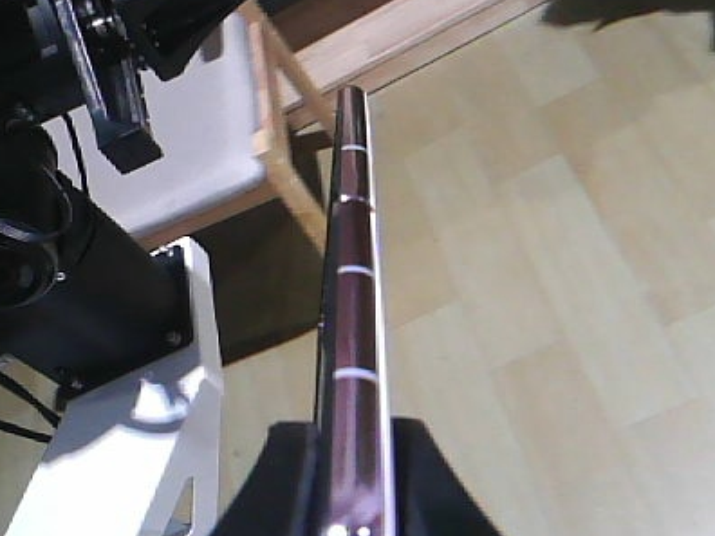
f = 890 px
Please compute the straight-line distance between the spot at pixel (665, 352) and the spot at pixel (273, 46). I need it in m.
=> 0.77 metres
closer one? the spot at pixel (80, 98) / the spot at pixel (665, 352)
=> The spot at pixel (80, 98)
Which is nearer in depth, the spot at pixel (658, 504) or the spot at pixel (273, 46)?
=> The spot at pixel (658, 504)
